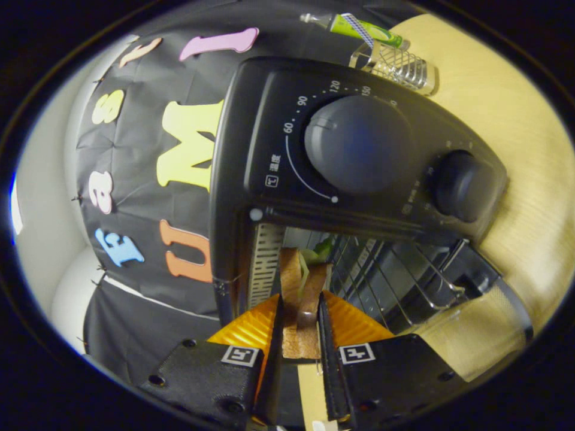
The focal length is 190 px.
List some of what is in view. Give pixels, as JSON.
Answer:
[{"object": "green tube", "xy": [365, 29]}, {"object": "sandwich", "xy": [300, 299]}, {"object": "large dial", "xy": [359, 144]}, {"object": "smaller knob", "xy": [460, 185]}, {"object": "wire rack holder", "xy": [401, 64]}, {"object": "light wooden table", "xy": [529, 150]}]

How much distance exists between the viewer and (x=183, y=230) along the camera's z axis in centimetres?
65.3

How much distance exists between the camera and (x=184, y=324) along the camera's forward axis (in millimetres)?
747

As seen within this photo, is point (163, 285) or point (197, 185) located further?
point (163, 285)

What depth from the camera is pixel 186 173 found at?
0.572m

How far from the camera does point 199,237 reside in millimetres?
659

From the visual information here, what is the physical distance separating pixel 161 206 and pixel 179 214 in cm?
9.5

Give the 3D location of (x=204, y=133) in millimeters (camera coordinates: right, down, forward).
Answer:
(-265, -293, 514)

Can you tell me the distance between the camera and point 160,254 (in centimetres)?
70.4

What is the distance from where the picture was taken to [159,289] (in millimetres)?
786

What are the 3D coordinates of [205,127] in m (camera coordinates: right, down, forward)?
(-0.261, -0.316, 0.504)

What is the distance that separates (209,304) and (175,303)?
9.71 inches

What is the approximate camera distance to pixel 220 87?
0.442m

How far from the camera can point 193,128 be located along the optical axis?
20.03 inches

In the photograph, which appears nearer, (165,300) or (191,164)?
(191,164)

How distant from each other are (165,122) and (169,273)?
28.84 inches

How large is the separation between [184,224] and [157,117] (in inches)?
19.41
